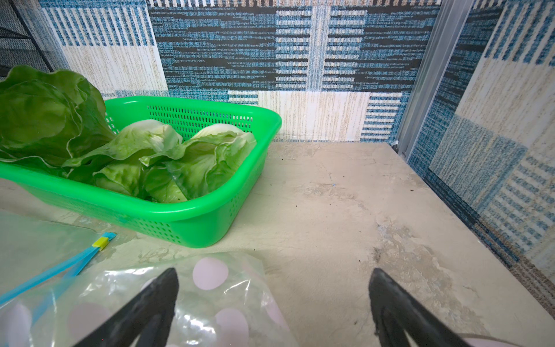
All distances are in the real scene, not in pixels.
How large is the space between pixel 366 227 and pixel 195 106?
0.37m

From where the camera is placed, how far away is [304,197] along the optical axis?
321mm

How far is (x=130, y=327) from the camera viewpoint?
2.52 inches

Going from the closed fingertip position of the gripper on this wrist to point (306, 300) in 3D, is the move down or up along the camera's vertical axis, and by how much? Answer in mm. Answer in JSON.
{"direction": "down", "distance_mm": 72}

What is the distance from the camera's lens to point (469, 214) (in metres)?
0.32

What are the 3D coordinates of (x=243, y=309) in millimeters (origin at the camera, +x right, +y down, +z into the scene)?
(-30, 126, 192)

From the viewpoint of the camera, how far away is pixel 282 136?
0.50m

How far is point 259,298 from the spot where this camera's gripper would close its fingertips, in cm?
12.7

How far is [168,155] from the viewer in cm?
22.1

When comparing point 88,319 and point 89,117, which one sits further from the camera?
point 89,117

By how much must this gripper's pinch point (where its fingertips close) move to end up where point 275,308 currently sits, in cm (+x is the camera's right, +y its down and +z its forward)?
(0.1, 7.5, 9.7)

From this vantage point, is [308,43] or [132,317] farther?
[308,43]

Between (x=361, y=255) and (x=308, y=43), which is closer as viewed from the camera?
(x=361, y=255)

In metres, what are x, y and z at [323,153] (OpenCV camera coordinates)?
(0.112, -0.040, 0.449)

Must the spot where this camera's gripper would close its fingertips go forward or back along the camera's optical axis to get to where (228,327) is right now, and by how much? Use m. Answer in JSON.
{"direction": "forward", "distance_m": 0.085}

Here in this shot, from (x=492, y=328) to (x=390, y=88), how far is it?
0.40 m

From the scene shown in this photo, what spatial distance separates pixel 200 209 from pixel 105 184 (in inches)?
6.24

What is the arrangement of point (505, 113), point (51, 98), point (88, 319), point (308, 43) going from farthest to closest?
1. point (308, 43)
2. point (505, 113)
3. point (51, 98)
4. point (88, 319)

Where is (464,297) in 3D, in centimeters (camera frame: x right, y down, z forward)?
(20.0, 12.3, 20.4)

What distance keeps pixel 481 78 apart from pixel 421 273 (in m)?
0.30

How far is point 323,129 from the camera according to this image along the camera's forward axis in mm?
488

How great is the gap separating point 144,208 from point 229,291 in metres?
0.12

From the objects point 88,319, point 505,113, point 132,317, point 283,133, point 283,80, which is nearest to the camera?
point 132,317

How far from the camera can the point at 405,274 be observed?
223 mm

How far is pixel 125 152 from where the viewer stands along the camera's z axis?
240 mm

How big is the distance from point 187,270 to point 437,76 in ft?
1.75

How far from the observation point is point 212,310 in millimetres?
191
